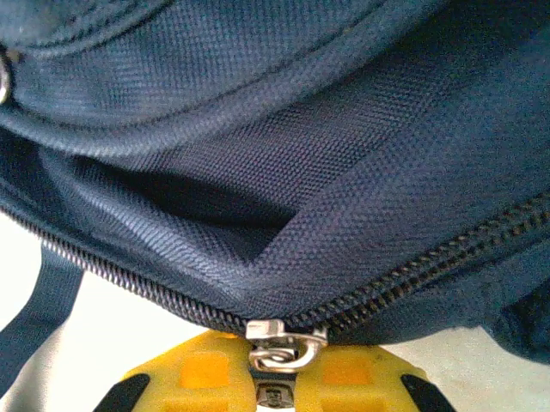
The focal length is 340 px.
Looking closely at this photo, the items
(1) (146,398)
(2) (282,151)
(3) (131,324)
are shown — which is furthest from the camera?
(3) (131,324)

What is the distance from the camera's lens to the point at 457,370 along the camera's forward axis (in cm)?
11.3

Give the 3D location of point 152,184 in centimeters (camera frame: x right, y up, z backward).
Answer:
(-3.2, 0.6, -8.8)

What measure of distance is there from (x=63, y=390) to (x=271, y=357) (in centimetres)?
13.5

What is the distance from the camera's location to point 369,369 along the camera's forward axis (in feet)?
0.221

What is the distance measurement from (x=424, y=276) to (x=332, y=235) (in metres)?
0.023

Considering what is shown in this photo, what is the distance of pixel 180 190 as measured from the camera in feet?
0.288

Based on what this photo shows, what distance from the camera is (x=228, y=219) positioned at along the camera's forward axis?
0.088m

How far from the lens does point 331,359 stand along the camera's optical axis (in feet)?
0.233

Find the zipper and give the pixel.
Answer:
(130, 278)

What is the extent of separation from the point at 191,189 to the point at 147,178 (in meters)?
0.012

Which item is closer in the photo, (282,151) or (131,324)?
(282,151)

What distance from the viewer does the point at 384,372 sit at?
6.3 cm

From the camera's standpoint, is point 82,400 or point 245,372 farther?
point 82,400

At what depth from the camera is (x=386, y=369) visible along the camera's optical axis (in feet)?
0.212

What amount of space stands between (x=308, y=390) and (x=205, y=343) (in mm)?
27

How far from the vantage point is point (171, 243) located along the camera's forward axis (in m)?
0.079

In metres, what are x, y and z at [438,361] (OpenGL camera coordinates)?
(0.056, -0.052, -0.115)
